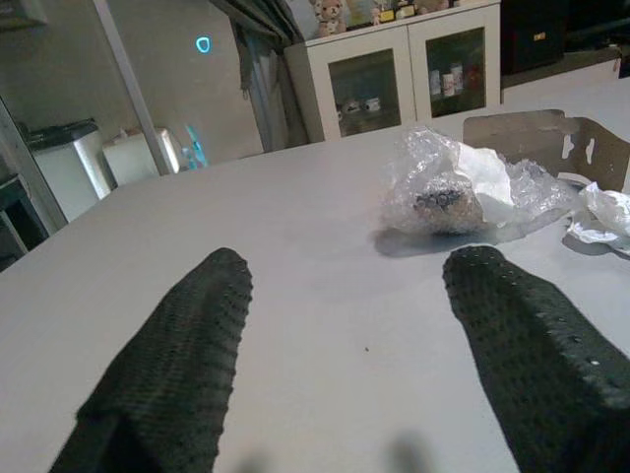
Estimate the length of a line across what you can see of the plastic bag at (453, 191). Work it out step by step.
True size: about 12.1 cm
Edge pixels: (390, 171), (548, 223)
Size in the image = sqrt((548 - 390)^2 + (223 - 171)^2) = 166 px
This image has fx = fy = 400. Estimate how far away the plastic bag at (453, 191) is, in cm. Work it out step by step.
Depth = focal length * true size / size in the image = 400 * 12.1 / 166 = 29.2 cm
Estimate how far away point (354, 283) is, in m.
0.278
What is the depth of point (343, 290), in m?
0.273
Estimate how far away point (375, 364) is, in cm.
20.7
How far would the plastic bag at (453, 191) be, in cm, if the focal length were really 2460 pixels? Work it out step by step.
Depth = focal length * true size / size in the image = 2460 * 12.1 / 166 = 179.3 cm
